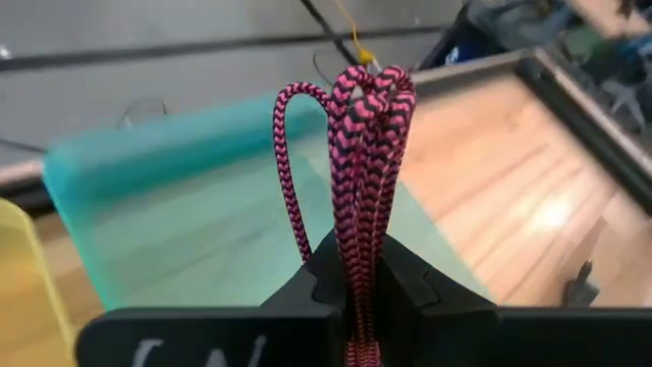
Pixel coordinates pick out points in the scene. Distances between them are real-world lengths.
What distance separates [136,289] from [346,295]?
0.584 feet

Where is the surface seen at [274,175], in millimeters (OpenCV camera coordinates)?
(-45, -9, 273)

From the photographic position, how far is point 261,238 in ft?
0.80

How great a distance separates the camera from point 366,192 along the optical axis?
7.2 cm

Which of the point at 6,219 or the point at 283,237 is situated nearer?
the point at 6,219

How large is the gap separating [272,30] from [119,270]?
1.82 metres

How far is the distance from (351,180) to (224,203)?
19.3 centimetres

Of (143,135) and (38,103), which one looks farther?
(38,103)

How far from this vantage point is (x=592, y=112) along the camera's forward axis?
0.59 metres

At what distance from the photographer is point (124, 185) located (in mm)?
203

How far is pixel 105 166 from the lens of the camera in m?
0.18

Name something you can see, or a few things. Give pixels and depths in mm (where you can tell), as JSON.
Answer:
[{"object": "pink-and-black braided cable", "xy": [362, 134]}, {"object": "teal bin", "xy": [184, 215], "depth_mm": 228}]

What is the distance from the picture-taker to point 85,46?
4.193 ft

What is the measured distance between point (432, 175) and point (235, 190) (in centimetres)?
21.0

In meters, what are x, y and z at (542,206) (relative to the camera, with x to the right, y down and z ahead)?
(0.267, 0.025, 0.409)

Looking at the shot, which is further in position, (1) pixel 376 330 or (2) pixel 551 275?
(2) pixel 551 275

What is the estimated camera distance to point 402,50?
221.5 centimetres

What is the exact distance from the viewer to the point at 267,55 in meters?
1.66
